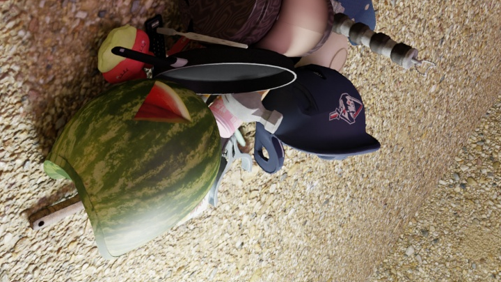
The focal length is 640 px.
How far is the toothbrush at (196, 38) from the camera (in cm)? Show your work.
Edge pixels: (156, 29), (248, 47)
True span across the view ≈ 13.6 cm
Apparent span = sqrt((248 - 156)^2 + (47 - 29)^2) = 94 px
Depth = focal length * true span / apparent span = 640 * 13.6 / 94 = 92.6 cm
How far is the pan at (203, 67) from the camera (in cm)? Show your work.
Edge pixels: (117, 55), (285, 56)
True span across the view ≈ 25.0 cm
Apparent span = sqrt((285 - 117)^2 + (56 - 55)^2) = 168 px
Depth = focal length * true span / apparent span = 640 * 25.0 / 168 = 95.2 cm
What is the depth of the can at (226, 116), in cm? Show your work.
Edge pixels: (210, 103), (234, 133)
True span across the view ≈ 7.1 cm
Apparent span = sqrt((234 - 210)^2 + (133 - 103)^2) = 38 px
Depth = focal length * true span / apparent span = 640 * 7.1 / 38 = 119.6 cm
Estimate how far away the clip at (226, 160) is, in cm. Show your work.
Edge pixels: (237, 130), (215, 206)
True span across the view ≈ 17.0 cm
Apparent span = sqrt((237 - 215)^2 + (206 - 130)^2) = 79 px
Depth = focal length * true span / apparent span = 640 * 17.0 / 79 = 137.7 cm
